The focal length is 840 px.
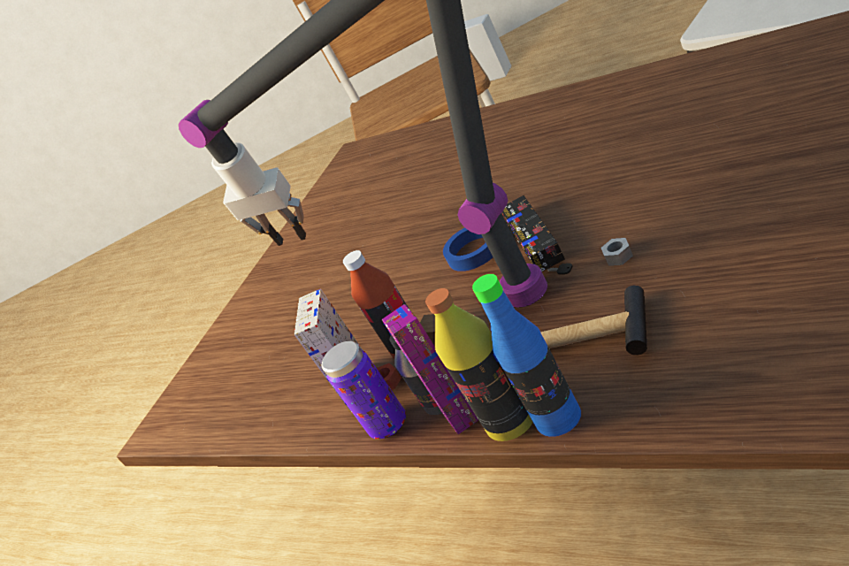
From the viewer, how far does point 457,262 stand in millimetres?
1413

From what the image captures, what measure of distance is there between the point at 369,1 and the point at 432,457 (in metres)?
0.586

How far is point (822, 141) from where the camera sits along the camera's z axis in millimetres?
1246

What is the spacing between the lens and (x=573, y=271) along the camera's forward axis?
1280mm

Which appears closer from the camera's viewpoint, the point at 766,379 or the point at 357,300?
the point at 766,379

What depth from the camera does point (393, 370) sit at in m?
1.261

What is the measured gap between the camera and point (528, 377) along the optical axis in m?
0.983

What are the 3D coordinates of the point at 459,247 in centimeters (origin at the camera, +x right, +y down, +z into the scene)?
(6.1, -6.3, 147.9)

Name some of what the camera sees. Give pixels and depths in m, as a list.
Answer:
- bottle [477,368]: 1.002 m
- nut [616,251]: 1.234 m

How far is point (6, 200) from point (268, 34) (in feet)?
5.024

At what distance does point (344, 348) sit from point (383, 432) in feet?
0.437

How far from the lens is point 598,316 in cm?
117.5

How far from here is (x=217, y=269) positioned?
135.84 inches

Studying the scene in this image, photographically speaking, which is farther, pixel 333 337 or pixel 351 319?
pixel 351 319

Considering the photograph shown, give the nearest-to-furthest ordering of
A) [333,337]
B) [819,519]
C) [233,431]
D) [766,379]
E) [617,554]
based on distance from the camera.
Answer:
[766,379]
[333,337]
[233,431]
[819,519]
[617,554]

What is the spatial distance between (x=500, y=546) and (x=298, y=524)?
0.572 meters

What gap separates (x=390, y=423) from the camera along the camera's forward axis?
1165 millimetres

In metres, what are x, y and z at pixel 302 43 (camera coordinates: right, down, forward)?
(-0.159, -0.310, 1.090)
